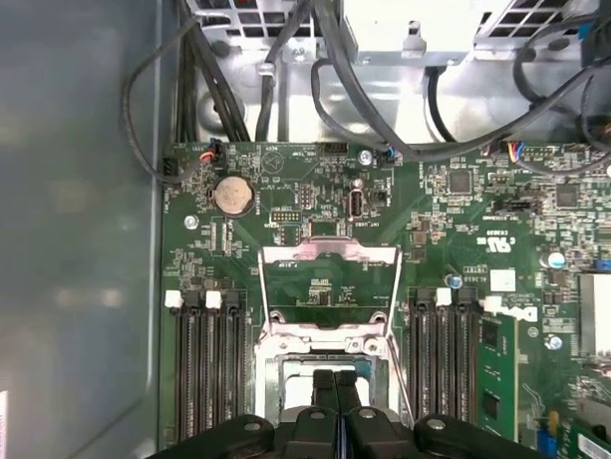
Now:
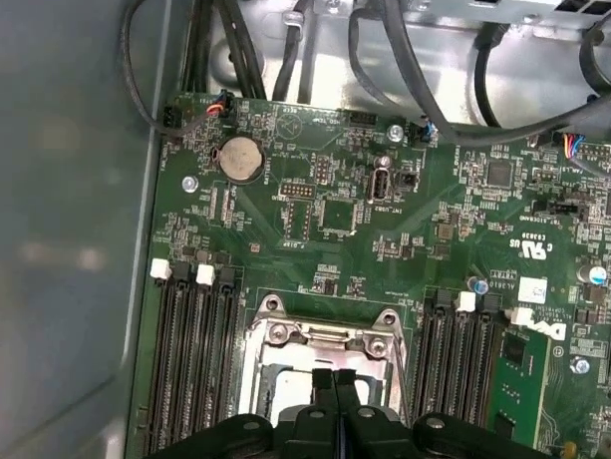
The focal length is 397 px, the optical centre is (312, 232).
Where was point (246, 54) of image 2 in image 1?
[228, 103]
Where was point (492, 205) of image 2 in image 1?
[457, 209]
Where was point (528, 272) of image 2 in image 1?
[497, 265]
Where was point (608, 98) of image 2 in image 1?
[542, 107]
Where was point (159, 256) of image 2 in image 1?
[171, 288]
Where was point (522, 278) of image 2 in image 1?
[492, 271]
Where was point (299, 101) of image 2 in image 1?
[279, 138]
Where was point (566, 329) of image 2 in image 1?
[537, 311]
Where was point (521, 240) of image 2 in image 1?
[487, 238]
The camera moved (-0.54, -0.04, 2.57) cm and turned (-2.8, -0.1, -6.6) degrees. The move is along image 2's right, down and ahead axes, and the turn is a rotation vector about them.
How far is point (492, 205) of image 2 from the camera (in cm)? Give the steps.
Match in image 1: (457, 209)
Lens distortion: small
Corrected for the turn = (457, 209) rotated by (2.8, 0.1, 6.6) degrees = (461, 206)
Shift in x = 461 - 492 = -31 px
Pixels from centre = 461 - 312 = 149 px
Depth = (focal length · move right - pixels from centre · move ahead) / shift = (397 · (-0.54) - 149 · 2.57) / (-31) = (-214.38 - 382.93) / (-31) = -597.31 / (-31) = 19.3 cm
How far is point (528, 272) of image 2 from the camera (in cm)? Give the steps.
Match in image 1: (497, 265)
Lens distortion: small
Corrected for the turn = (497, 265) rotated by (2.8, 0.1, 6.6) degrees = (493, 267)
Shift in x = 493 - 528 = -35 px
Pixels from centre = 493 - 312 = 181 px
Depth = (focal length · move right - pixels from centre · move ahead) / shift = (397 · (-0.54) - 181 · 2.57) / (-35) = (-214.38 - 465.17) / (-35) = -679.55 / (-35) = 19.4 cm
